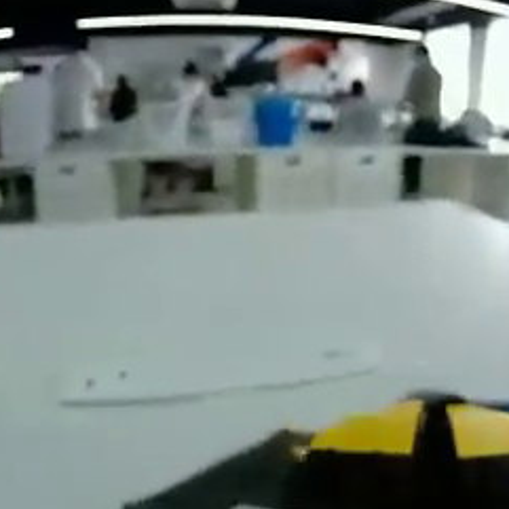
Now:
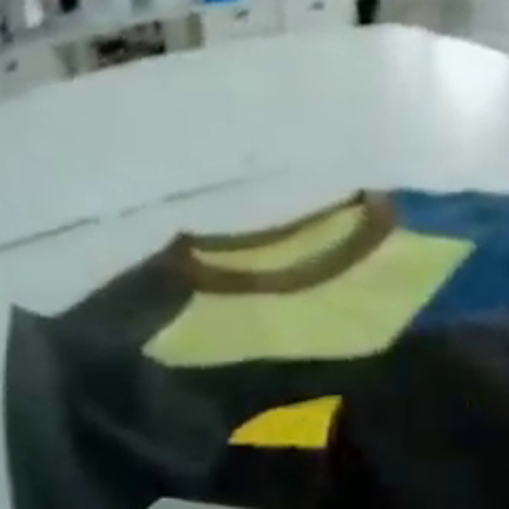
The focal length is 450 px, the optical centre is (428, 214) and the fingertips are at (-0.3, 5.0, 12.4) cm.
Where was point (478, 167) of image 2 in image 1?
out of view
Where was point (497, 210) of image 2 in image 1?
out of view
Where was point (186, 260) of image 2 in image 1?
[283, 459]
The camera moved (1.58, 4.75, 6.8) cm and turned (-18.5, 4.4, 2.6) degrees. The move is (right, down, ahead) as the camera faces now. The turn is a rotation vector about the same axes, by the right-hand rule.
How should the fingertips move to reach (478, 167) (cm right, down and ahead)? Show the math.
Match in image 1: out of view, so can't triangulate
Depth by eye ≈ 33.7 cm
Right of the camera = (x − centre x) × depth / focal length = (478 − 428) × 33.7 / 450 = 3.7 cm
Down from the camera = (y − centre y) × depth / focal length = (167 − 214) × 33.7 / 450 = -3.5 cm
Offset = (right, down, depth) − fingertips = (3.7, -3.5, 33.7) − (-0.3, 5.0, 12.4) = (4.0, -8.5, 21.3) cm
Is that point where the fingertips would close? no
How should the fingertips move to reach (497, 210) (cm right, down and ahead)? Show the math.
Match in image 1: out of view, so can't triangulate
Depth by eye ≈ 28.1 cm
Right of the camera = (x − centre x) × depth / focal length = (497 − 428) × 28.1 / 450 = 4.3 cm
Down from the camera = (y − centre y) × depth / focal length = (210 − 214) × 28.1 / 450 = -0.2 cm
Offset = (right, down, depth) − fingertips = (4.3, -0.2, 28.1) − (-0.3, 5.0, 12.4) = (4.6, -5.2, 15.7) cm
Is that point where the fingertips would close? no
